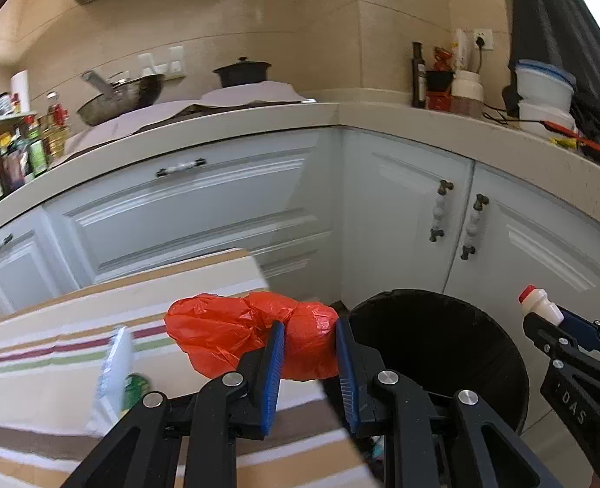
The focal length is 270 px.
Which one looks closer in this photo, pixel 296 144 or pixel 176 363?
pixel 176 363

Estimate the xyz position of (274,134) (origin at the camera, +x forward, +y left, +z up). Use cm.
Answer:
(60.1, 6.1, 26.4)

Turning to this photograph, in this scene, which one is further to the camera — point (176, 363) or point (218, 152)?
point (218, 152)

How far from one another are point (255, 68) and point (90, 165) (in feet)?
1.881

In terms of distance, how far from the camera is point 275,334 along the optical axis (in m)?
0.102

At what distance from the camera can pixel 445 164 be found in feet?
1.308

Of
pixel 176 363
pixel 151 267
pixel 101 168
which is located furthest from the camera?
pixel 151 267

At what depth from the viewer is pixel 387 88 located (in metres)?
0.711

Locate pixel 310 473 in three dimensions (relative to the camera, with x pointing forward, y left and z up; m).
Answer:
(0.123, -0.005, -0.145)

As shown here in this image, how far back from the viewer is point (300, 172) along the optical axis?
0.681 metres

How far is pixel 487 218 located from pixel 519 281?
11.5cm

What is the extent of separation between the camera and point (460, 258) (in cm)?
42.0

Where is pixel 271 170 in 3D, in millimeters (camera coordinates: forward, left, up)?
(649, 72, 183)

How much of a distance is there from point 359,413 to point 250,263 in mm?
288

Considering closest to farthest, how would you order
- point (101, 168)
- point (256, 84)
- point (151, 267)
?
1. point (101, 168)
2. point (151, 267)
3. point (256, 84)

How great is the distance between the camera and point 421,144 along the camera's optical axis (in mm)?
437

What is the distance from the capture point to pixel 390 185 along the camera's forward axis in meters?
0.560

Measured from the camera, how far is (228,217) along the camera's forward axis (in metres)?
0.661

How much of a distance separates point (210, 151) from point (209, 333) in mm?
536

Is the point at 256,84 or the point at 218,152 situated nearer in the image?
the point at 218,152

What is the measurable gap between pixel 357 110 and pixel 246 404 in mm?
620

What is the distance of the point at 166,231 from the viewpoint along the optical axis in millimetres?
605

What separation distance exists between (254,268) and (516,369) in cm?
37.0
